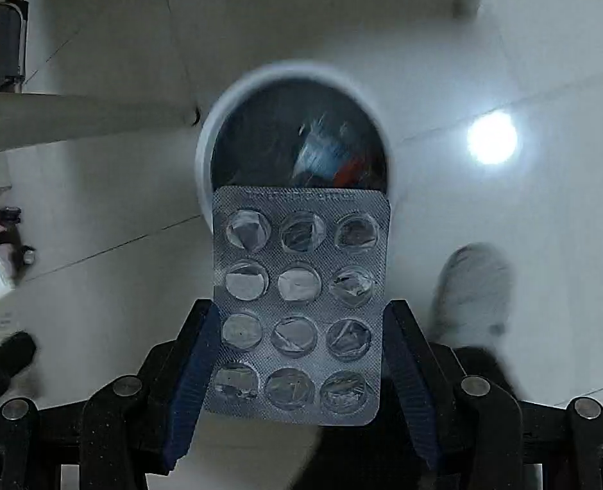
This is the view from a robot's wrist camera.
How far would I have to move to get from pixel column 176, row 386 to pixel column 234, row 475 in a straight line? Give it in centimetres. about 84 cm
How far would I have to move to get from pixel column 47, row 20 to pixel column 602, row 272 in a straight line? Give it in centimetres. about 121 cm
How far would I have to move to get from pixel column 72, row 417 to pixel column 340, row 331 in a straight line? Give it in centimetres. about 9 cm
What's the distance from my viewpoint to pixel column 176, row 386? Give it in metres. about 0.08 m
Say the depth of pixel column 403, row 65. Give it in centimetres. about 48 cm
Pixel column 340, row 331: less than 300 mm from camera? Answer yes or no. yes
